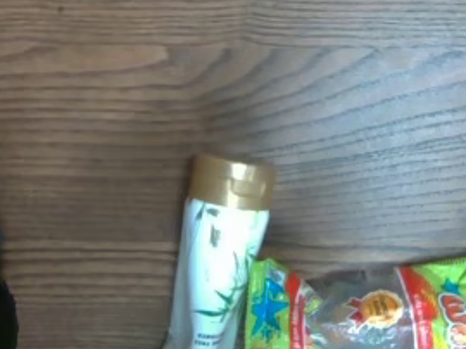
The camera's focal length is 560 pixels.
Query: I'm about to grab the gold cap at 233,180. How wide is it? A rough figure will do. Tell me briefly.
Result: My estimate is 26 millimetres.
Query: what's the real distance the gold cap at 233,180 to the Haribo bag at 394,344
A rough figure will do. Tell me briefly.
Result: It's about 125 millimetres.
